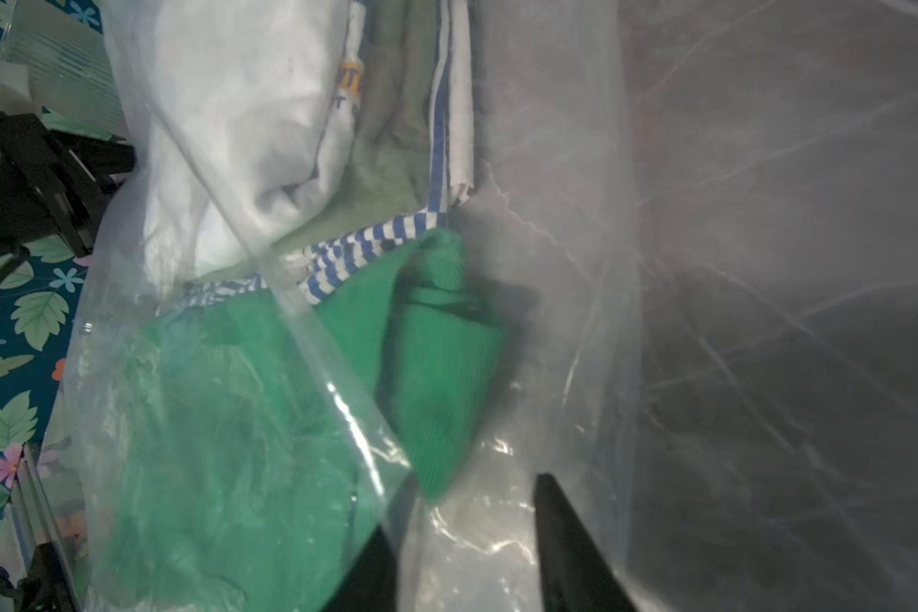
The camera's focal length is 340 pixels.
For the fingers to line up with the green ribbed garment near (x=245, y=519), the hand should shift 4.3 inches left.
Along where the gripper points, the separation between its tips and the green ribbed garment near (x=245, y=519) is 1.7 inches.
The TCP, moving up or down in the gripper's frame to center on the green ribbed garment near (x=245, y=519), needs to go 3.1 inches down.
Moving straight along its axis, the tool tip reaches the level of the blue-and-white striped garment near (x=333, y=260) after 2.7 inches.
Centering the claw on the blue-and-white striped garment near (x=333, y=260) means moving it 2.1 inches left and 1.6 inches up.
